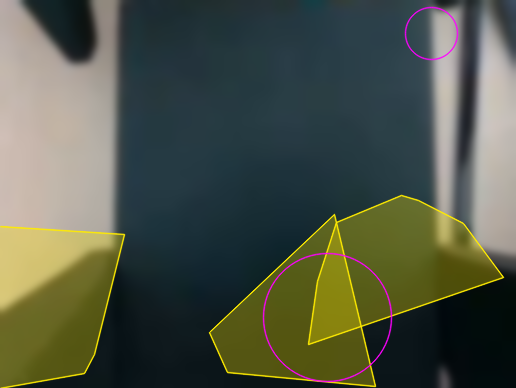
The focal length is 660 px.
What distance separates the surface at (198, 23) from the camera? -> 0.104 m.
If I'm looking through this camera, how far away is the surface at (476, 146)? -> 0.149 m.
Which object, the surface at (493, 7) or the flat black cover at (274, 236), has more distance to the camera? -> The surface at (493, 7).
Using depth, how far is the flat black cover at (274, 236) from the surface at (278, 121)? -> 0.018 m.
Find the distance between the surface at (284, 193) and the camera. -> 0.102 m.
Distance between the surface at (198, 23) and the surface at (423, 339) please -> 0.059 m.
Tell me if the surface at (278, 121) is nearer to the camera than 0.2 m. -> Yep.
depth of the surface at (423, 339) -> 0.101 m.
